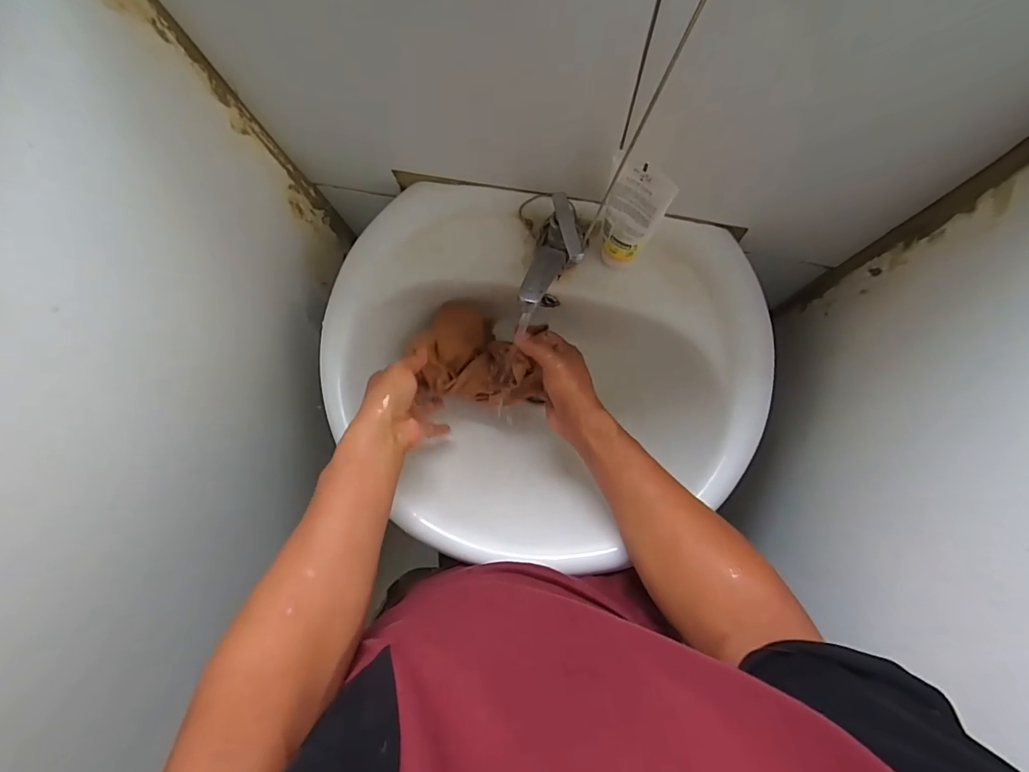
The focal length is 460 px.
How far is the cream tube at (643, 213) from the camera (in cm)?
42.9
